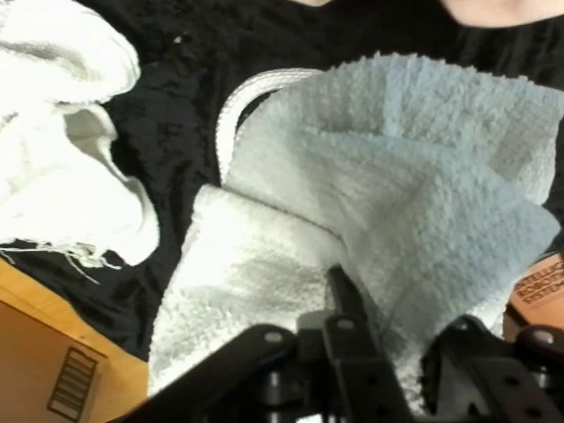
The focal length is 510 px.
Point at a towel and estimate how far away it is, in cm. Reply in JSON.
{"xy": [424, 182], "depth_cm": 14.6}
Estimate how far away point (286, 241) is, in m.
0.168
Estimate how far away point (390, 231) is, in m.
0.146
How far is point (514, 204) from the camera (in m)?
0.139
